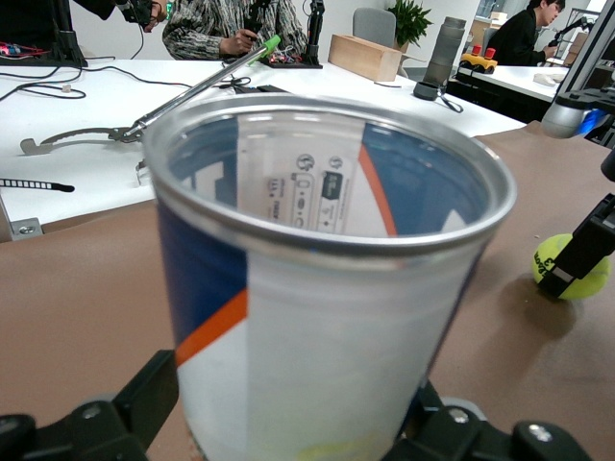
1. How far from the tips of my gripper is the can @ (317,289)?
4.0 in
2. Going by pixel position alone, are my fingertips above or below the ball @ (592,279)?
below
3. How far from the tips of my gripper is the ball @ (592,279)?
13.4 in
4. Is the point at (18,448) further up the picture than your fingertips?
no
